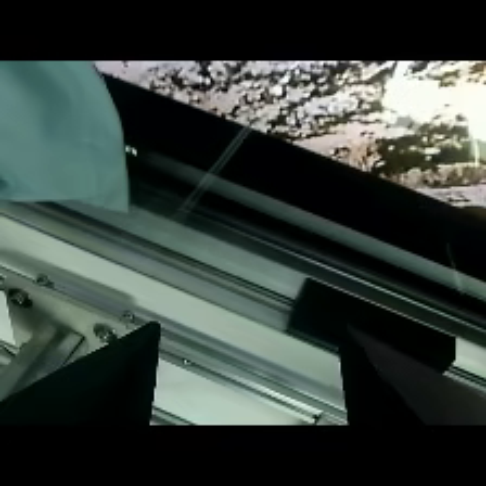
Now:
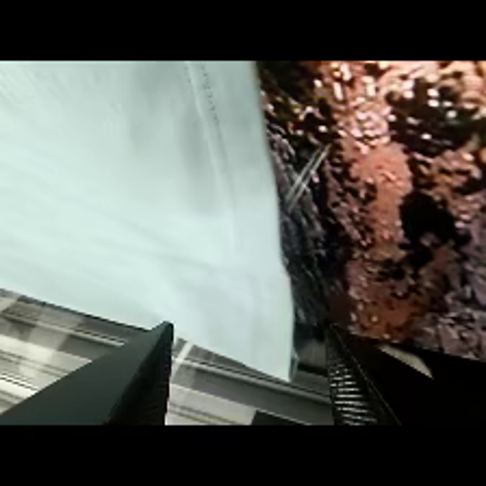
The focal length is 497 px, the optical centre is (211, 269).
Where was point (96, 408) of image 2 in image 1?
on the gripper
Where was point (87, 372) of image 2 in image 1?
on the gripper
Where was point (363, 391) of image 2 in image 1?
on the gripper
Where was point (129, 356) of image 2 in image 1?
on the gripper
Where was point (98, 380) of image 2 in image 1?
on the gripper
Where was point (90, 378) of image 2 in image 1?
on the gripper
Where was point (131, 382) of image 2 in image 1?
on the gripper
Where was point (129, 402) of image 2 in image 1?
on the gripper
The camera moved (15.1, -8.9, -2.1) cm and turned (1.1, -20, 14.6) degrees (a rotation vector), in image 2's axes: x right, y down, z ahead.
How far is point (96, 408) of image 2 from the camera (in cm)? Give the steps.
Same point in image 1: it moves with the camera, so can't triangulate
Estimated depth ≈ 11.3 cm
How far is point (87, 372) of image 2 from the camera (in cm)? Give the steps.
Same point in image 1: it moves with the camera, so can't triangulate
Estimated depth ≈ 12.7 cm
